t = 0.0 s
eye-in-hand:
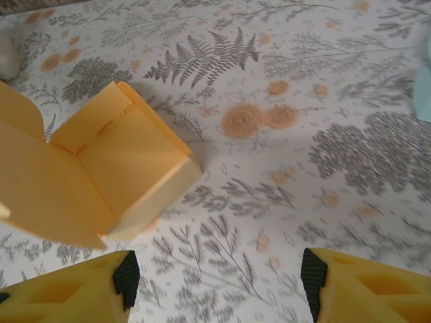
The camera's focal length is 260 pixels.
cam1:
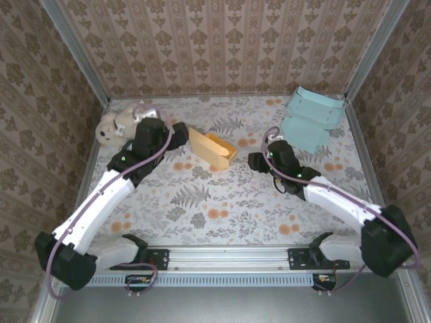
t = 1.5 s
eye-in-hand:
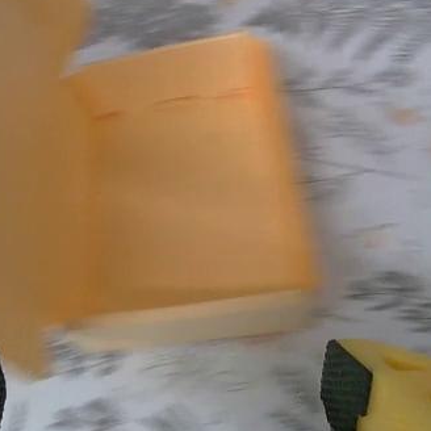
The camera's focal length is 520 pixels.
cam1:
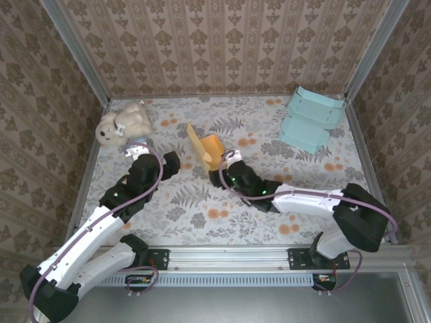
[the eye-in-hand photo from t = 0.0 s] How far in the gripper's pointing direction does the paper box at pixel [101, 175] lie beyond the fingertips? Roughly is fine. 202mm along the approach axis.
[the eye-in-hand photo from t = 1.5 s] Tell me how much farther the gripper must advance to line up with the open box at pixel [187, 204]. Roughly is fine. About 171mm, forward only.
